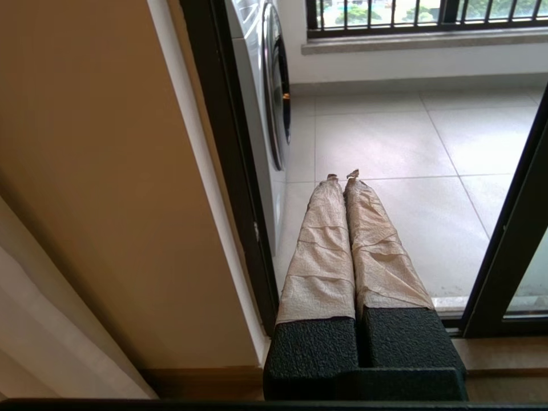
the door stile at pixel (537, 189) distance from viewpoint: 0.6 metres
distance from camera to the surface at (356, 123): 1.9 metres
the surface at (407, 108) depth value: 2.0 metres
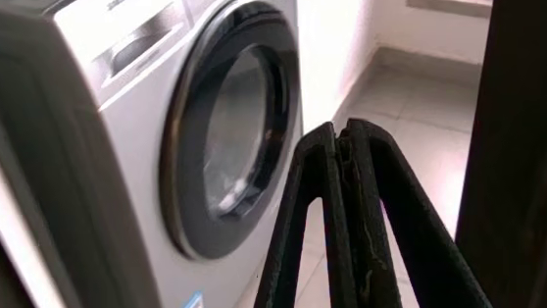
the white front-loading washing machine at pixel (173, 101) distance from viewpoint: 1.0 metres
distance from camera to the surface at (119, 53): 0.9 metres
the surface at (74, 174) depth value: 1.0 metres
